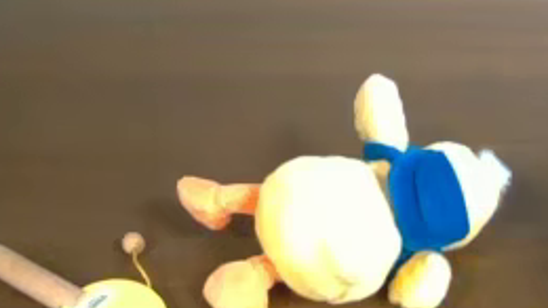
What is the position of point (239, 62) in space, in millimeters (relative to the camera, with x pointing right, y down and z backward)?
(-28, -67, -516)

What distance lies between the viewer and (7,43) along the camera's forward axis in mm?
560

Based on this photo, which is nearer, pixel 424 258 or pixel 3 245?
pixel 424 258

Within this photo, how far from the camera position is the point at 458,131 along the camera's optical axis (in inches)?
17.06

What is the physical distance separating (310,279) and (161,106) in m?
0.220

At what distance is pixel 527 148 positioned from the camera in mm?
417

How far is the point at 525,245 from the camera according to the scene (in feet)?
1.143

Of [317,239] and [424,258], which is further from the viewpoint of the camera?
[424,258]

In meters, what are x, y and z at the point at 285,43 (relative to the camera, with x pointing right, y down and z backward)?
(0.007, -0.084, -0.539)

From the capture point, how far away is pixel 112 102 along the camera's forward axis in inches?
18.70

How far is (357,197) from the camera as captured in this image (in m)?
0.297

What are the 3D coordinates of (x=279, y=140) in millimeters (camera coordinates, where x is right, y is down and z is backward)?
(2, -8, -429)

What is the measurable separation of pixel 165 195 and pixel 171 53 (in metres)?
0.175

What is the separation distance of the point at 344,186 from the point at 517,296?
9.8 centimetres

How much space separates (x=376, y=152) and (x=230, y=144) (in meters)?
0.125

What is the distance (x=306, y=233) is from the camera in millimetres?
286

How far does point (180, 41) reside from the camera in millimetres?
550

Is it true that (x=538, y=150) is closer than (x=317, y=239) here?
No

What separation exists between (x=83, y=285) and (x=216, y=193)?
8.1cm

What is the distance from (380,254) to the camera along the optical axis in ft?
0.943

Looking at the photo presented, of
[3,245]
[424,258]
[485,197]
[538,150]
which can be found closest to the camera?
[424,258]

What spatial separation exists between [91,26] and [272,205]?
34.8 cm

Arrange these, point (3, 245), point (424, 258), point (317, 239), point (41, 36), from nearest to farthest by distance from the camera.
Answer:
point (317, 239) < point (424, 258) < point (3, 245) < point (41, 36)
